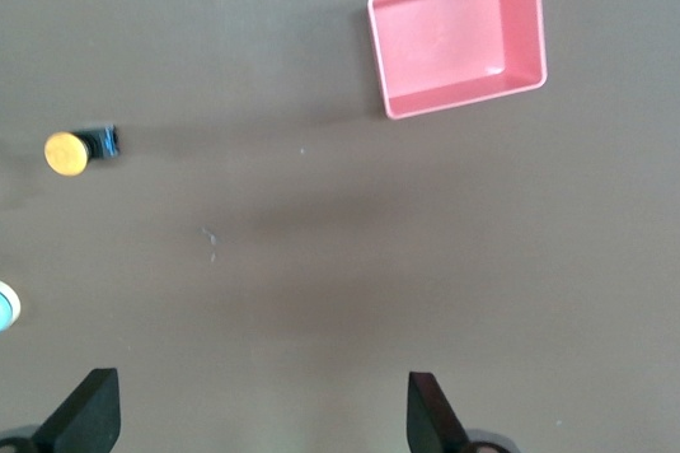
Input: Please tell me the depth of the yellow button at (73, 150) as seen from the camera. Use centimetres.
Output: Approximately 44.4 cm.
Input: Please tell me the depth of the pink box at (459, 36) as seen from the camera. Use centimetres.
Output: Approximately 48.6 cm.
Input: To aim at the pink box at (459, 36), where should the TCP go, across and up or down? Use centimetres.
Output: Right by 17.2 cm and up by 18.9 cm.
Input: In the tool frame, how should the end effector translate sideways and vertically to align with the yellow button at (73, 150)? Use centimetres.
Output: Left by 19.3 cm and up by 7.6 cm.
